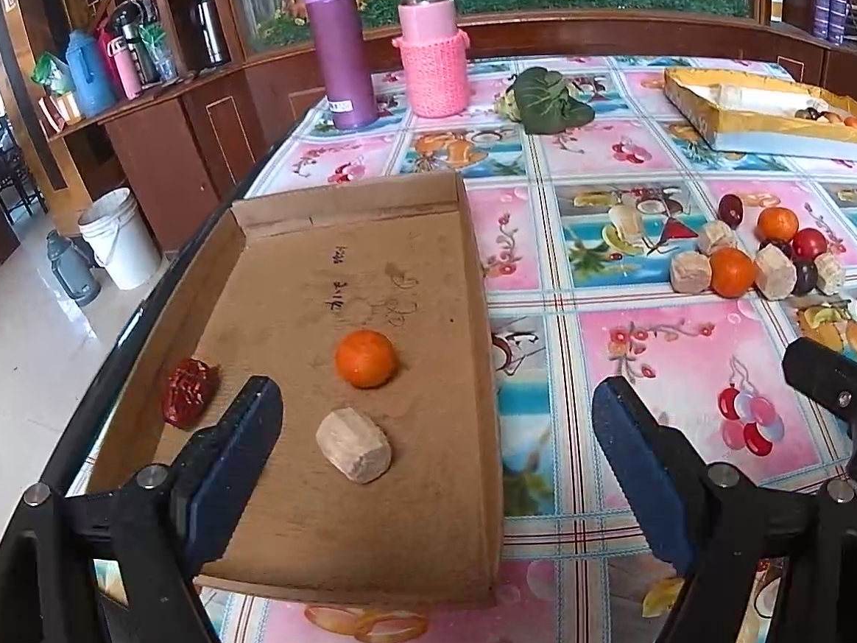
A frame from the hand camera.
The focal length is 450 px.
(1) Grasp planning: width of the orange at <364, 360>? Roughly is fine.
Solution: 3 centimetres
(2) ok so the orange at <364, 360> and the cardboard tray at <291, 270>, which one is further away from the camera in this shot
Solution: the cardboard tray
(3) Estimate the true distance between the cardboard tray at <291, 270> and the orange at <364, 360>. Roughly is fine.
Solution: 14 centimetres
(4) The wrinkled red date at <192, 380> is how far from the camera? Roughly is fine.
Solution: 23 centimetres
